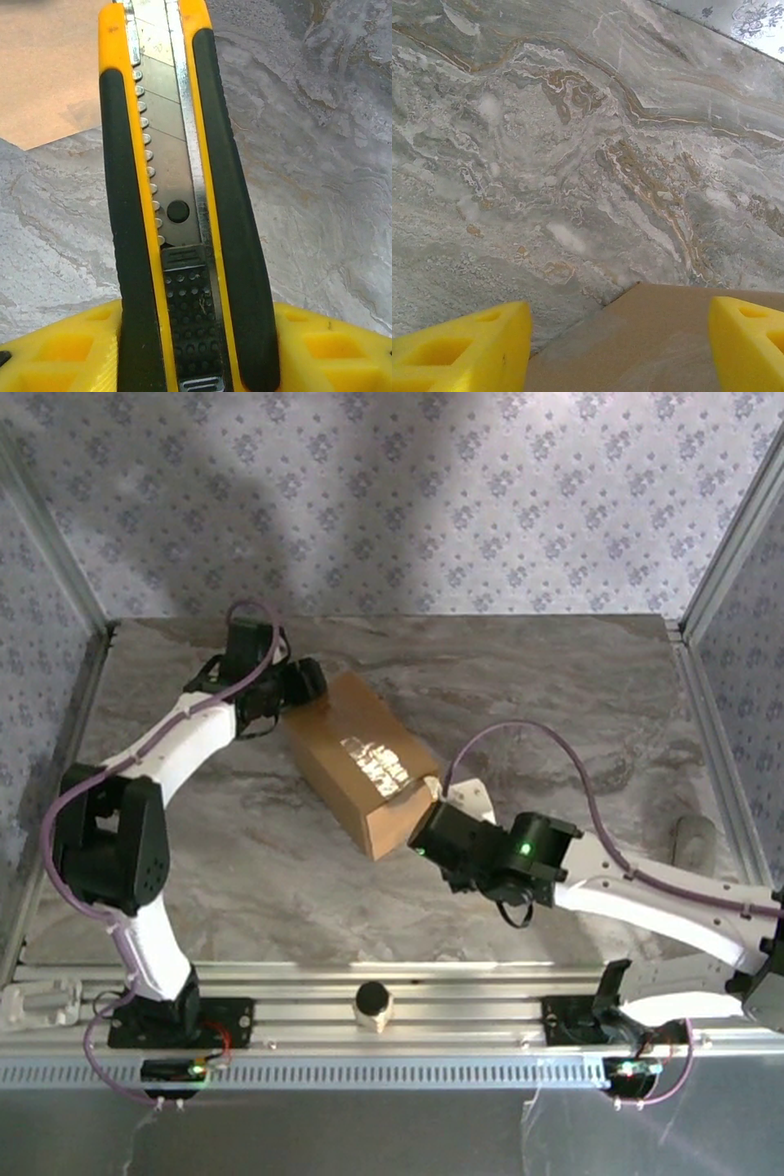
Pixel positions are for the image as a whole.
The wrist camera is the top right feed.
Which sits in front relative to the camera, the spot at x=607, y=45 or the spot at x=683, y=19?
the spot at x=607, y=45
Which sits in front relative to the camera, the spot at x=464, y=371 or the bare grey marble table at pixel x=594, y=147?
the spot at x=464, y=371
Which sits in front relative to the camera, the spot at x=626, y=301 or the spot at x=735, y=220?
the spot at x=626, y=301
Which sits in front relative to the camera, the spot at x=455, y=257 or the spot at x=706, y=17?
the spot at x=455, y=257
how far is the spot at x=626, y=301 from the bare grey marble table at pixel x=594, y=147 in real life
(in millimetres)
roughly 123 millimetres
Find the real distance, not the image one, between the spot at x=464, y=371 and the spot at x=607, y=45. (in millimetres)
roughly 291 millimetres
